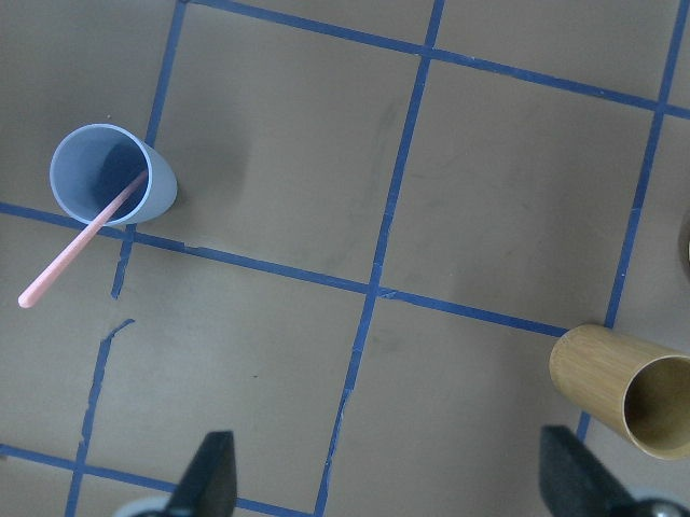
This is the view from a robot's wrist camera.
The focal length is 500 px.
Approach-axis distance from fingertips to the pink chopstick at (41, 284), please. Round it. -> About 15 centimetres
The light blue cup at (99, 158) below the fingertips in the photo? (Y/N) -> N
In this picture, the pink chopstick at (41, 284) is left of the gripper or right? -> Left
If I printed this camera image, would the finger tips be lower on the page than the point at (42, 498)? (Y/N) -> N
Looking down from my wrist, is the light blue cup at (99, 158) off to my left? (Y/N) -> Y
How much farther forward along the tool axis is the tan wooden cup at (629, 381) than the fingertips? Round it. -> About 21 centimetres
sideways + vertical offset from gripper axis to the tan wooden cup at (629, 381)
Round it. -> Right: 20 centimetres, down: 6 centimetres
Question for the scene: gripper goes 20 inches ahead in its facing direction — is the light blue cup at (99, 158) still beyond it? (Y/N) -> N
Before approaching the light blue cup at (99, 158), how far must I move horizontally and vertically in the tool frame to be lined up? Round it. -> Left: 23 centimetres, up: 11 centimetres
